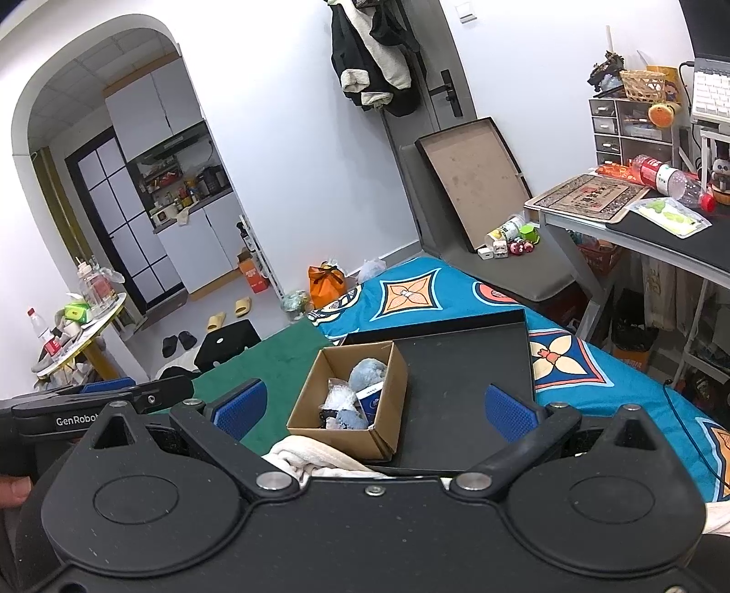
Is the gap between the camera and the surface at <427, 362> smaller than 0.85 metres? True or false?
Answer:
true
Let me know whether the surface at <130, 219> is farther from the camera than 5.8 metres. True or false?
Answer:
false
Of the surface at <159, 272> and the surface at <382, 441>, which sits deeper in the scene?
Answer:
the surface at <159, 272>
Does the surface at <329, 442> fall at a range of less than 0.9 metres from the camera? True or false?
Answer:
true
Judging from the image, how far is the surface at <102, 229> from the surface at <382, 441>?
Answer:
roughly 3.49 metres
